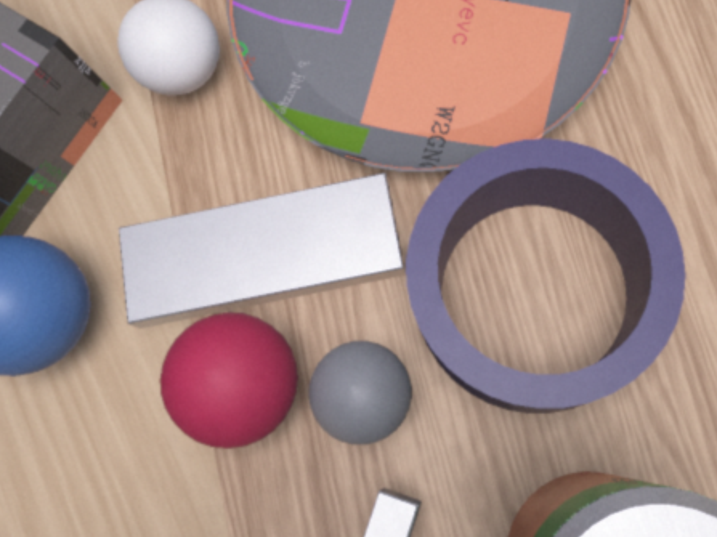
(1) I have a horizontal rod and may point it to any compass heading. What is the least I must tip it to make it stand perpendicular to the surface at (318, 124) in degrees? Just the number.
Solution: 66
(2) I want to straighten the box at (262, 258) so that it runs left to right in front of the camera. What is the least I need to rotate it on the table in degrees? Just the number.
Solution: 10
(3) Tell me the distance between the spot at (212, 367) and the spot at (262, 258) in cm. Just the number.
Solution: 6.2
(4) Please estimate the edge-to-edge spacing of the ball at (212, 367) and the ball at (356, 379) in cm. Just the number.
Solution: 0.5
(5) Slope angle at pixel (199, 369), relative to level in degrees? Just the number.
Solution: 9
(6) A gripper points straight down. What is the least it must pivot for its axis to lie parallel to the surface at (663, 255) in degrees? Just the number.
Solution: 90
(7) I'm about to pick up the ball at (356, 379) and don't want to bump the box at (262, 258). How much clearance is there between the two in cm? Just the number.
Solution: 2.7
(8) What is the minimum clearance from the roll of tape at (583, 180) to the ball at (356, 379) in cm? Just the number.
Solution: 1.2
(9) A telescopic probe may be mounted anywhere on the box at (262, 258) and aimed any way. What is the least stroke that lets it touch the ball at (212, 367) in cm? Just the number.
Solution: 0.9
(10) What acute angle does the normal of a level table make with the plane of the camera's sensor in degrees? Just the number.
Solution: 75
